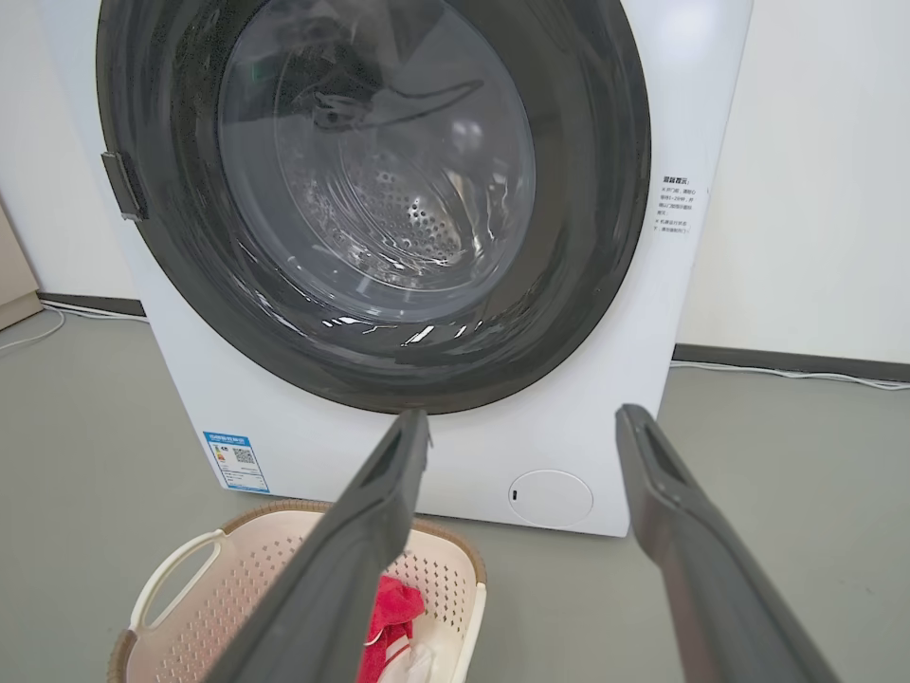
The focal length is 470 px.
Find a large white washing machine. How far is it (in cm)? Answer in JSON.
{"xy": [411, 169], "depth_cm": 47.5}
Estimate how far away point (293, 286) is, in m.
0.515
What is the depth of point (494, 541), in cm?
68.5
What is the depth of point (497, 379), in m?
0.534
